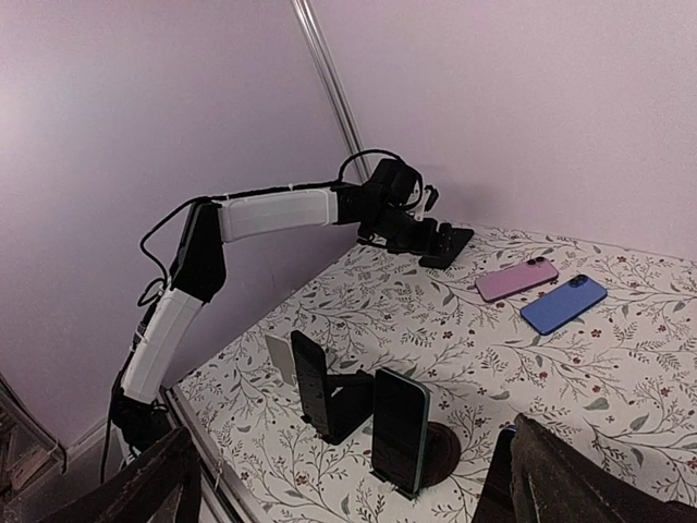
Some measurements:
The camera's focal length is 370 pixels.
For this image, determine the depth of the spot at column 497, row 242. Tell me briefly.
Maybe 73.7 cm.
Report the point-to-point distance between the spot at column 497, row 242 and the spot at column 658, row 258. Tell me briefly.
I'd say 33.8 cm.
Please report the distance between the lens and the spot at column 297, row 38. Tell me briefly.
Maybe 80.1 cm.
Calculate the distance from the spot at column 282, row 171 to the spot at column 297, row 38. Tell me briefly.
They're about 34.2 cm apart.
